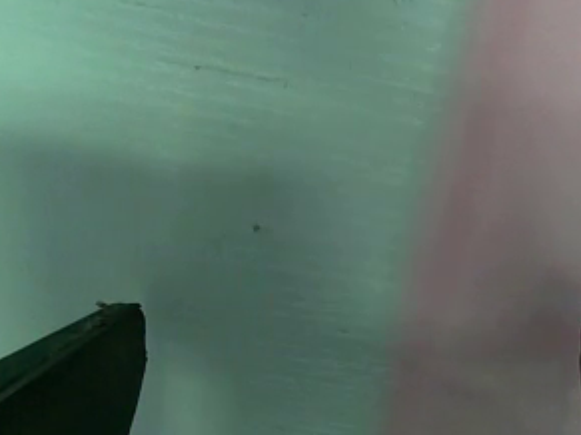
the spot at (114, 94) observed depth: 142 mm
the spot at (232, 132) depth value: 142 mm
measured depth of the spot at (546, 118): 135 mm
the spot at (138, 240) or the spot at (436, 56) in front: the spot at (436, 56)
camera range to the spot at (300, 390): 164 mm
